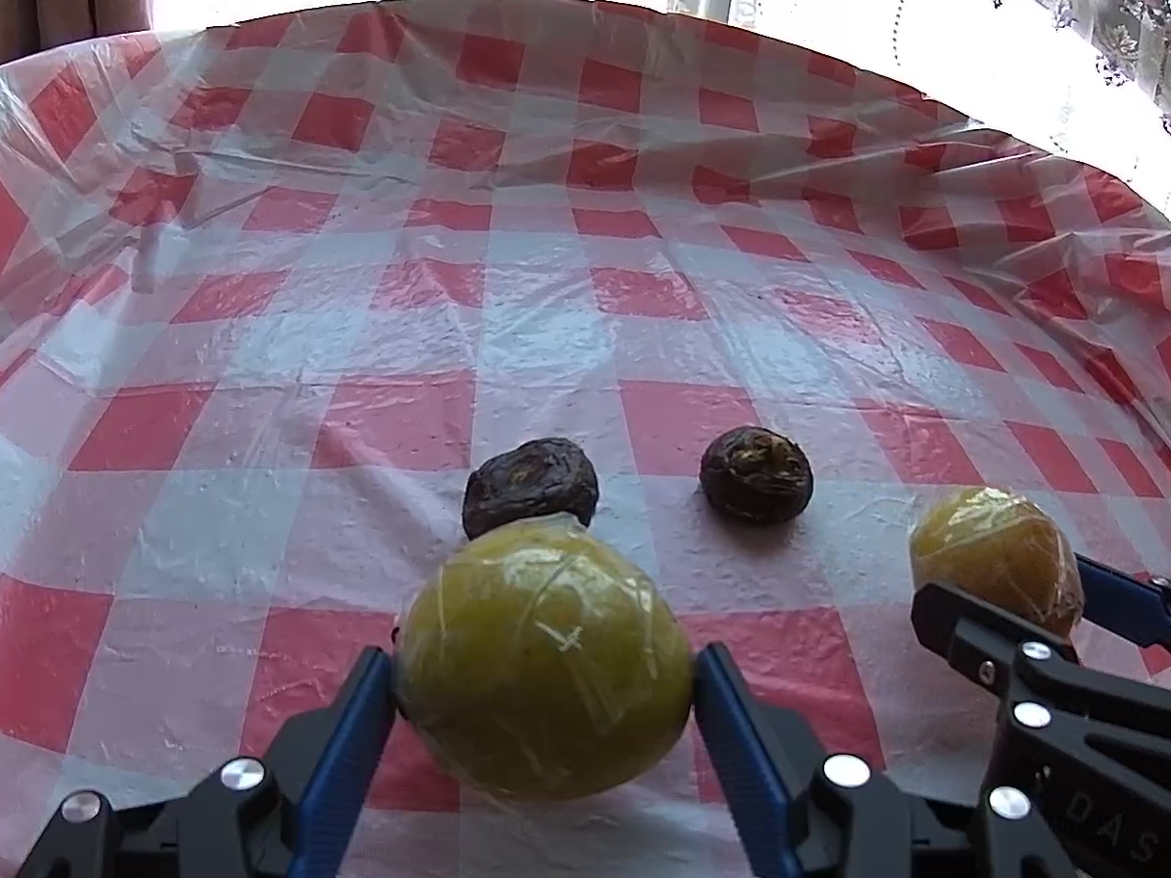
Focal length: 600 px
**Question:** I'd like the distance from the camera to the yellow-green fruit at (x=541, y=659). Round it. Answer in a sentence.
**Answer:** Its depth is about 10 cm.

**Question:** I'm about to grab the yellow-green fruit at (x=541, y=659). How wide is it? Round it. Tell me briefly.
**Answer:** Just about 5 cm.

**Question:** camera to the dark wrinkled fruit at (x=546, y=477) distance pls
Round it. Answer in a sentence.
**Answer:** Its depth is about 16 cm.

